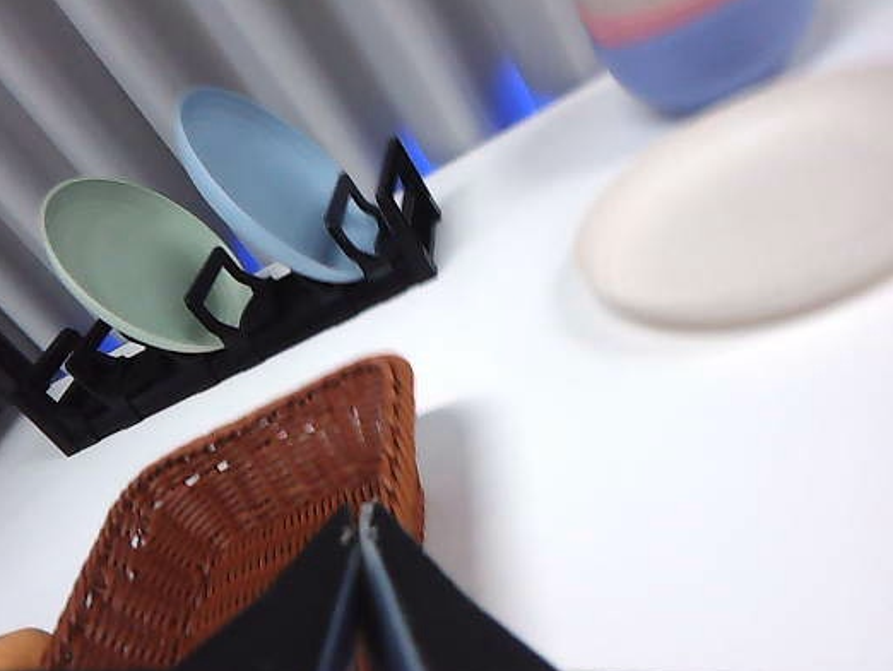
Along the approach vector, what's the offset from the TCP to the cream plate at pixel (743,218)?
a) 0.325 m
b) 0.667 m
c) 0.158 m
=> a) 0.325 m
Say whether the arm needs to shift left or right to align with the cream plate at pixel (743,218).
a) left
b) right
=> b) right
